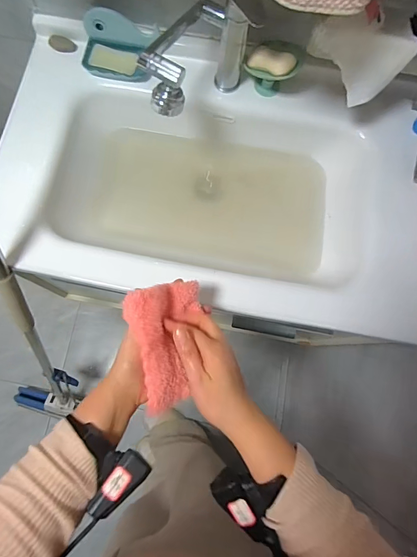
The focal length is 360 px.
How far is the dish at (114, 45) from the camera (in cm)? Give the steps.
Endpoints: (115, 11), (116, 80)
True size ≈ 13.4 cm
Size in the image = √((116 - 115)² + (80 - 11)²) = 69 px
Distance = focal length × true size / size in the image = 360 × 13.4 / 69 = 69.9 cm
